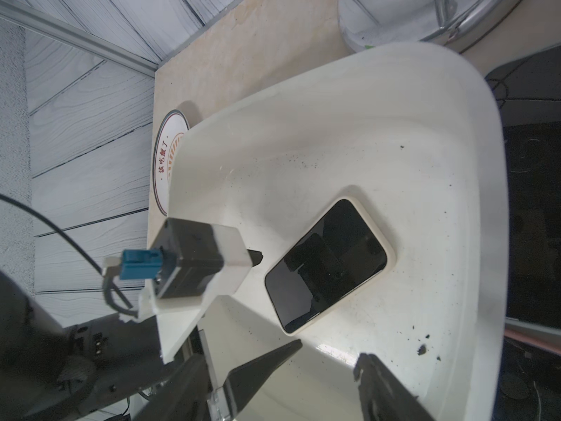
> What distance separates the spot at [126, 321] from the camera? [inches] No need to be exact.
6 inches
> From where this photo was taken, how far away is the spot at [521, 129]? [inches] No need to be exact.
5 inches
> Looking at this photo, is the spot at [494, 37] farther from the camera than the spot at [78, 204]? Reply YES or NO.
NO
> How far back from the lens is the spot at [413, 245]? [inches] No need to be exact.
7 inches
> Say which is more distant from the camera: the spot at [245, 295] or the spot at [129, 20].
The spot at [129, 20]
